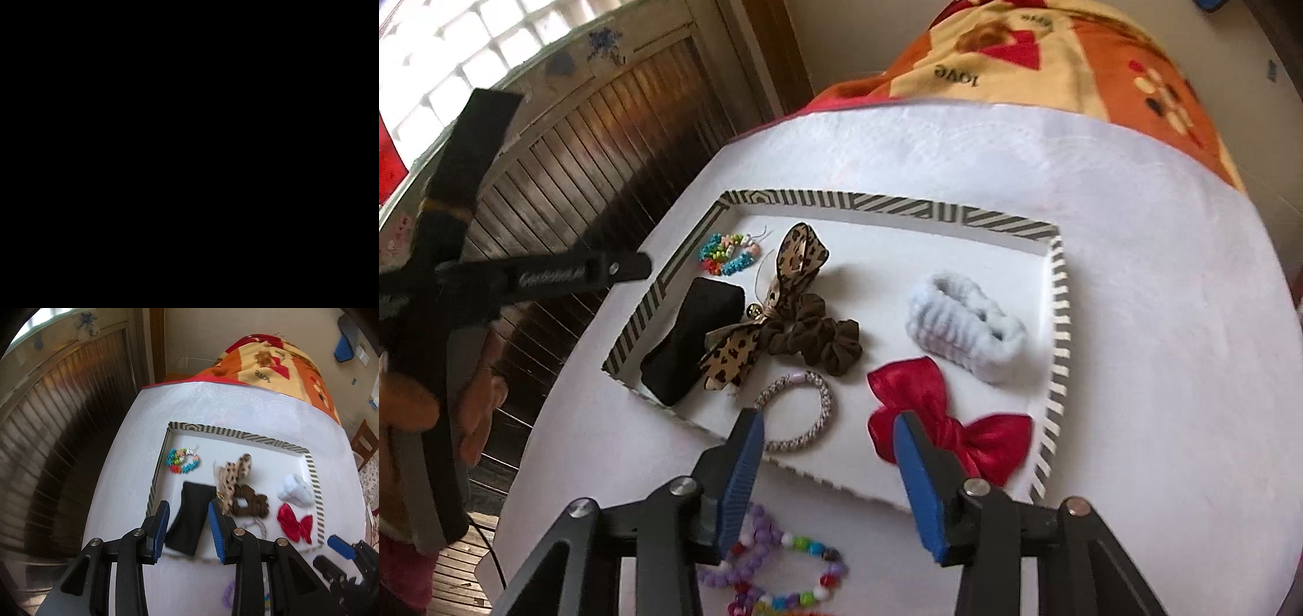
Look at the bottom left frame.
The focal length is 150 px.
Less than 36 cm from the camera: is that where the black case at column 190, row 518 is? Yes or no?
Yes.
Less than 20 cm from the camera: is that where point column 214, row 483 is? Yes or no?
No.
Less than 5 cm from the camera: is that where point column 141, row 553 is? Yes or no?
No.
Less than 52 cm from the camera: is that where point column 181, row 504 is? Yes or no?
Yes.
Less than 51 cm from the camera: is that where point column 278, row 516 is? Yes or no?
Yes.
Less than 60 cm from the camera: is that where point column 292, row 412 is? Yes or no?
Yes.
